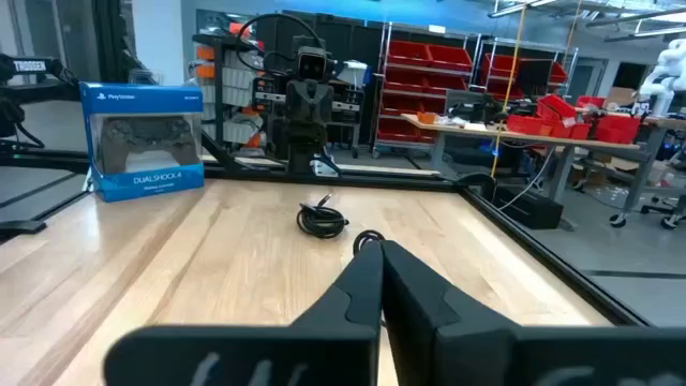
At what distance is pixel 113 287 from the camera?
36.0 centimetres

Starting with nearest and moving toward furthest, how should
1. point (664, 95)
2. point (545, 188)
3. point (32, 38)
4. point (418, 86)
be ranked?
1. point (664, 95)
2. point (545, 188)
3. point (418, 86)
4. point (32, 38)

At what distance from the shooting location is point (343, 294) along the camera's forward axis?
2.71 inches

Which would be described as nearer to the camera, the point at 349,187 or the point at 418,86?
the point at 349,187

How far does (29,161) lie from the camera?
0.67 meters

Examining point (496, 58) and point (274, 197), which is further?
point (496, 58)

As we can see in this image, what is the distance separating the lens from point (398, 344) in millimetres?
82

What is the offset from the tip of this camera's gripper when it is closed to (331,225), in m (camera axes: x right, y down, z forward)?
(-0.028, 0.028, 0.412)

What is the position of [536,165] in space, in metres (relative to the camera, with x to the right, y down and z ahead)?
(2.163, -0.324, 3.853)

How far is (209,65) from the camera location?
97.39 inches

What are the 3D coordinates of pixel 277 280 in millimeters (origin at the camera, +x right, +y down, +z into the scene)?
(-78, 100, 403)

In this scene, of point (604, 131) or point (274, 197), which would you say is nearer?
point (274, 197)

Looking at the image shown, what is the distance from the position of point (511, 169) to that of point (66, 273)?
4255mm

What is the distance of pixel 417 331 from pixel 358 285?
15mm

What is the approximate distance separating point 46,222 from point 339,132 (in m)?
4.13

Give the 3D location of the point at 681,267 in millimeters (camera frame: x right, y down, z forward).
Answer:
(2327, 503, 2360)

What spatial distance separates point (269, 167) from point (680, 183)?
163.43 inches

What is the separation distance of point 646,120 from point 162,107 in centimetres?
335.0

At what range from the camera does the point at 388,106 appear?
4.16m

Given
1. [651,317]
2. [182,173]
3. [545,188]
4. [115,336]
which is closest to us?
[115,336]

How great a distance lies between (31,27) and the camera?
457.6 cm

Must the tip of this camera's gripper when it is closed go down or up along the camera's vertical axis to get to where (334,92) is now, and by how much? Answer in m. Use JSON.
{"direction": "up", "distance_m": 0.189}

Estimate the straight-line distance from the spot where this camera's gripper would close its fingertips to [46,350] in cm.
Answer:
32.4

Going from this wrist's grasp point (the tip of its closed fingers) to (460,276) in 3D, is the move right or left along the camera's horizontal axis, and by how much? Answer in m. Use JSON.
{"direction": "right", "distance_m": 0.141}

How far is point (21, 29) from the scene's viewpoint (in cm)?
453.5

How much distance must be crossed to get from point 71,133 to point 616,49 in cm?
717.0

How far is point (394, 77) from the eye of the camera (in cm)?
403.9
